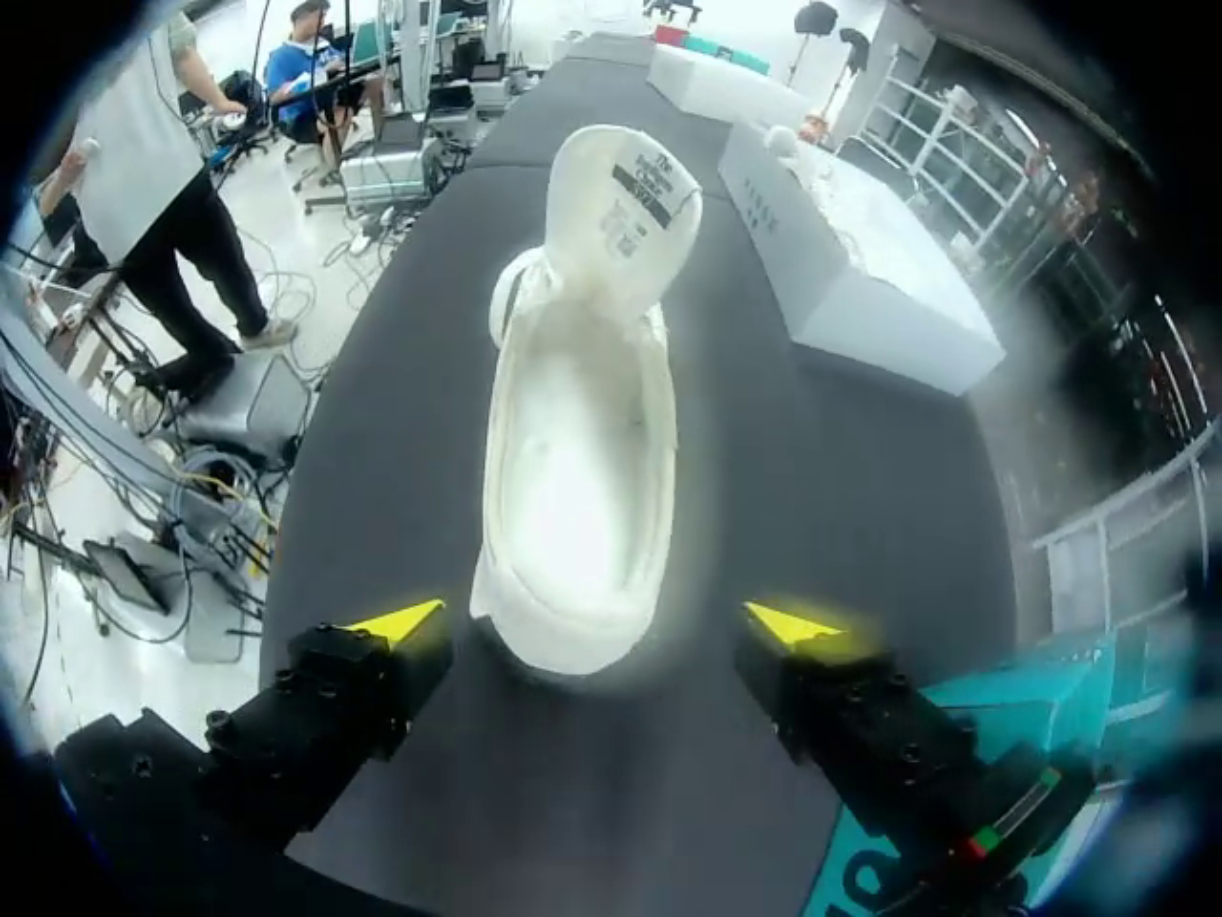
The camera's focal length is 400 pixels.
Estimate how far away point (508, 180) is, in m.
0.382
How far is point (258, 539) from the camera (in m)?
0.714
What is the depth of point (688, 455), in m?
0.259
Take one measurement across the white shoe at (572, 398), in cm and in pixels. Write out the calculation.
Actual size ≈ 7.2 cm
Endpoints: (494, 391), (674, 408)
Apparent size = sqrt((674 - 494)^2 + (408 - 391)^2) = 181 px
